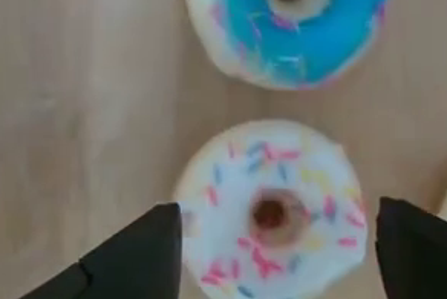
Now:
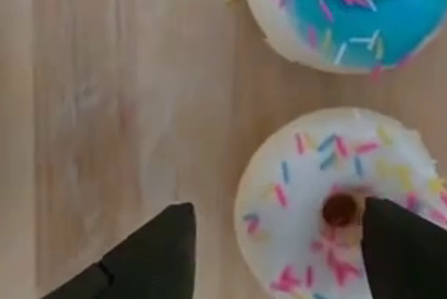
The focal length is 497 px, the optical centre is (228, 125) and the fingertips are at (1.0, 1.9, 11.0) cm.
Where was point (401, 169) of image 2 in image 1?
[322, 175]
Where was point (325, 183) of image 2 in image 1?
[253, 185]
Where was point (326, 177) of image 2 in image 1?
[254, 180]
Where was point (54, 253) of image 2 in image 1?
[2, 246]
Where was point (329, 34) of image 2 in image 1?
[259, 51]
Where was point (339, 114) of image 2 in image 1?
[266, 124]
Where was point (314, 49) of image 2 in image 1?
[246, 65]
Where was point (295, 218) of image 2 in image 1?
[225, 217]
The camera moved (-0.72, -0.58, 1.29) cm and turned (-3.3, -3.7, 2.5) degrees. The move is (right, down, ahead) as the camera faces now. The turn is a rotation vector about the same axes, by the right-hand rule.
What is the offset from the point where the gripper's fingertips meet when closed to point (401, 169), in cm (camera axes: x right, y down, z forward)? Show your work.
Match in image 1: (322, 175)
Lens distortion: small
Without the rotation = (322, 175) rotated by (3.3, 3.7, -2.5) degrees = (357, 142)
Disparity in x = 357 - 401 = -44 px
Pixels from centre = 357 - 228 = 129 px
Depth = (focal length · move right - pixels from centre · move ahead) / disparity = (497 · (-0.72) - 129 · 1.29) / (-44) = (-357.84 - 166.41) / (-44) = -524.25 / (-44) = 11.9 cm
Right of the camera = (x - centre x) · depth / focal length = (401 - 228) · 11.9 / 497 = 4.1 cm
Down from the camera = (y - centre y) · depth / focal length = (169 - 125) · 11.9 / 497 = 1.1 cm
Offset = (right, down, depth) - fingertips = (4.1, 1.1, 11.9) - (1.0, 1.9, 11.0) = (3.1, -0.8, 0.9) cm
Is that point where the fingertips would close? maybe
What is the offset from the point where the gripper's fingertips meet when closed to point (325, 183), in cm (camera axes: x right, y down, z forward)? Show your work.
Match in image 1: (253, 185)
Lens distortion: small
Without the rotation = (253, 185) rotated by (3.3, 3.7, -2.5) degrees = (287, 155)
Disparity in x = 287 - 325 = -38 px
Pixels from centre = 287 - 228 = 59 px
Depth = (focal length · move right - pixels from centre · move ahead) / disparity = (497 · (-0.72) - 59 · 1.29) / (-38) = (-357.84 - 76.11) / (-38) = -433.95 / (-38) = 11.4 cm
Right of the camera = (x - centre x) · depth / focal length = (325 - 228) · 11.4 / 497 = 2.2 cm
Down from the camera = (y - centre y) · depth / focal length = (183 - 125) · 11.4 / 497 = 1.3 cm
Offset = (right, down, depth) - fingertips = (2.2, 1.3, 11.4) - (1.0, 1.9, 11.0) = (1.2, -0.6, 0.4) cm
Is that point where the fingertips would close? maybe
